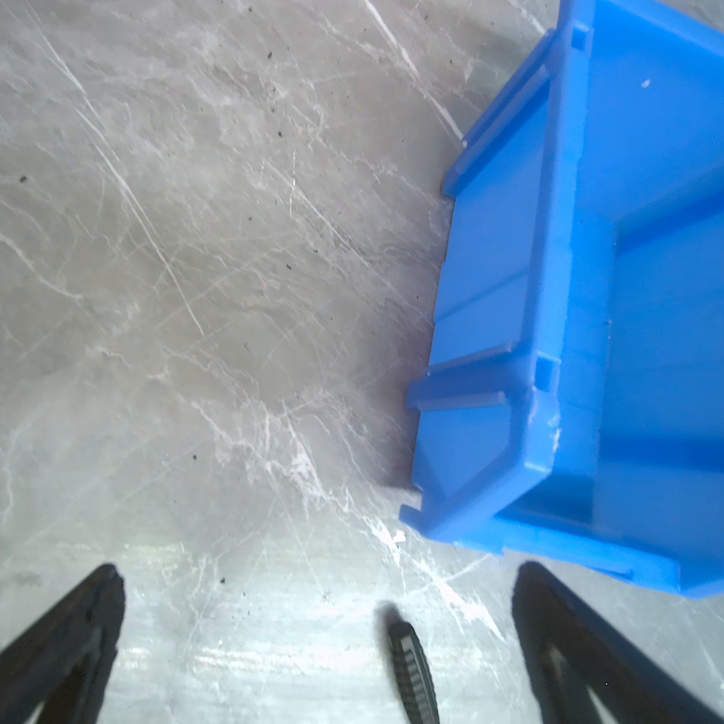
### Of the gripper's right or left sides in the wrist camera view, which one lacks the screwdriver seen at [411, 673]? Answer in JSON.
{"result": "left"}

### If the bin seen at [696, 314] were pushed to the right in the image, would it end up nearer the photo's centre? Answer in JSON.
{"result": "no"}

